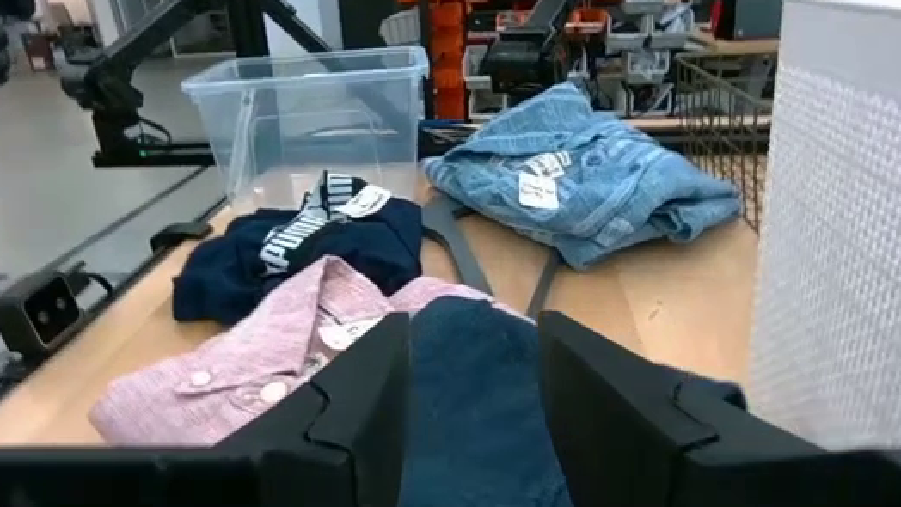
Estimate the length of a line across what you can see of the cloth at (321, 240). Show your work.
Actual size ≈ 21.3 cm
Endpoints: (185, 265), (420, 222)
Size in the image = sqrt((420 - 185)^2 + (265 - 222)^2) = 239 px
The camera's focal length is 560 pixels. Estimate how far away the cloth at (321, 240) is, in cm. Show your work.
Depth = focal length * actual size / size in the image = 560 * 21.3 / 239 = 49.9 cm
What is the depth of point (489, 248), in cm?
51.0
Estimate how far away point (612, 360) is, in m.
0.081
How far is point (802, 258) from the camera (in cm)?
22.9
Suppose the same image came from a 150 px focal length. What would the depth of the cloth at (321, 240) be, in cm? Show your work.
Depth = focal length * actual size / size in the image = 150 * 21.3 / 239 = 13.4 cm
